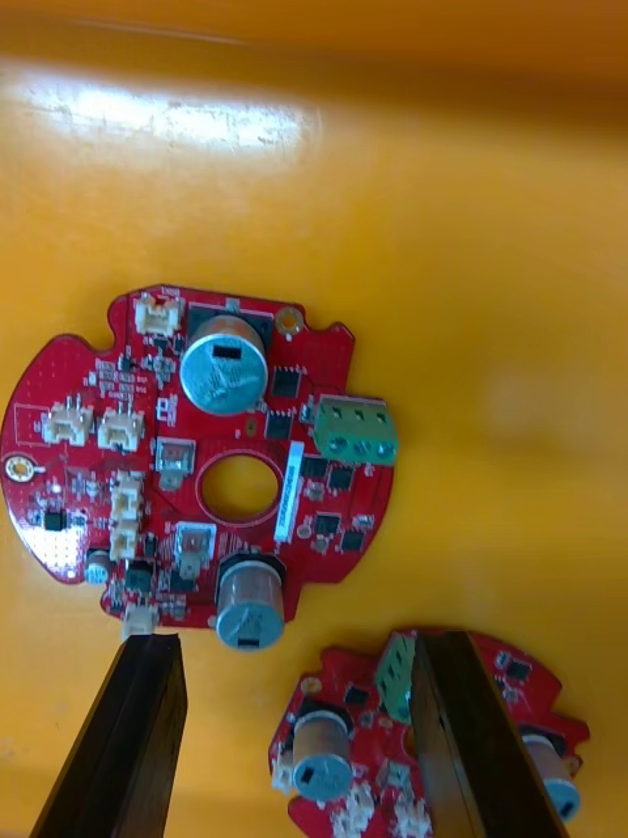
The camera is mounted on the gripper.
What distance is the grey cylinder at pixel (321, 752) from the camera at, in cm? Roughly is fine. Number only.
14
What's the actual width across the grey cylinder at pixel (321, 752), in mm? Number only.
15
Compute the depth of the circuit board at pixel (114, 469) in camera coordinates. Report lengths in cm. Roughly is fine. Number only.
12
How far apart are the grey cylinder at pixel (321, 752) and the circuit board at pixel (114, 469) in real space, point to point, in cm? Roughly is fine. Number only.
9
